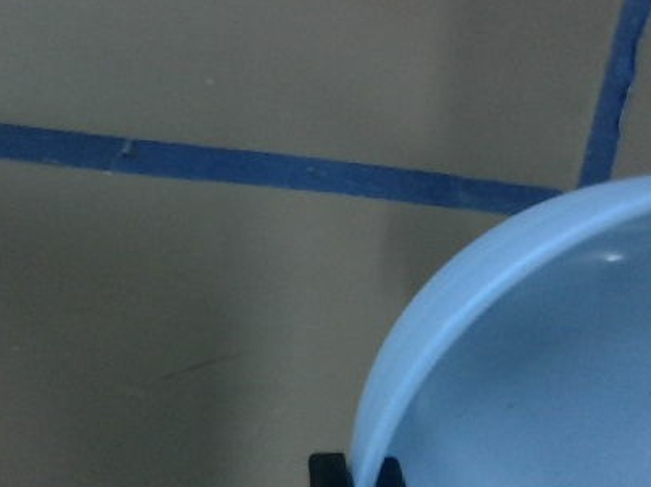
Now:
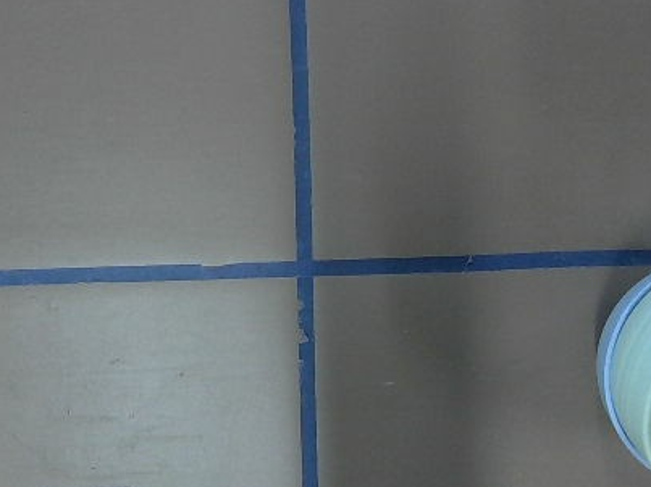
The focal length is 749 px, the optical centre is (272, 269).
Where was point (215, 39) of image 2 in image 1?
out of view
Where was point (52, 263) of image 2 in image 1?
out of view
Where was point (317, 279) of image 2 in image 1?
out of view
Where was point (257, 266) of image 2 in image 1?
out of view
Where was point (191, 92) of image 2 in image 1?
out of view
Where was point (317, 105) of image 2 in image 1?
out of view
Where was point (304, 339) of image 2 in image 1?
out of view
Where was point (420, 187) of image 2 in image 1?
out of view
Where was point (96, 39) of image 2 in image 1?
out of view
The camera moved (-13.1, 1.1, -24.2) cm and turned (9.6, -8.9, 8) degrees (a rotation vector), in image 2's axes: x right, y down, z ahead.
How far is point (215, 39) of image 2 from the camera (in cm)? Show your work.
Match in image 1: out of view, so can't triangulate
Depth by eye ≈ 44.8 cm
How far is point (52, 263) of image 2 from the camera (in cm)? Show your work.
Match in image 1: out of view, so can't triangulate
Depth by eye ≈ 46.4 cm
